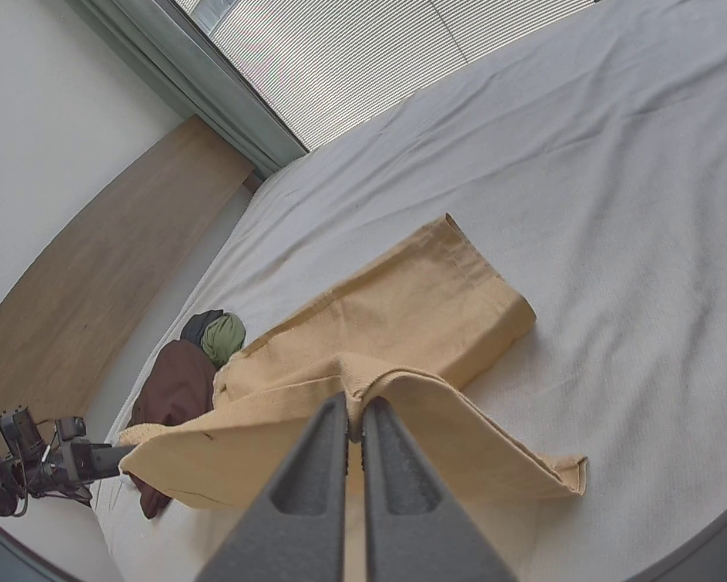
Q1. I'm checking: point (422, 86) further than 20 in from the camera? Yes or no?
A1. yes

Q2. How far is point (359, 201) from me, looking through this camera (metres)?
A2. The camera is 0.619 m from point (359, 201).

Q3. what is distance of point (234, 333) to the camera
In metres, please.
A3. About 0.570 m.

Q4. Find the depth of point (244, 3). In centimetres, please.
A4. 79.9 cm.

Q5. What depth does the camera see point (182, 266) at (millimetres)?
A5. Close to 1039 mm.

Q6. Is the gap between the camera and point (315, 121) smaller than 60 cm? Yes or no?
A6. no

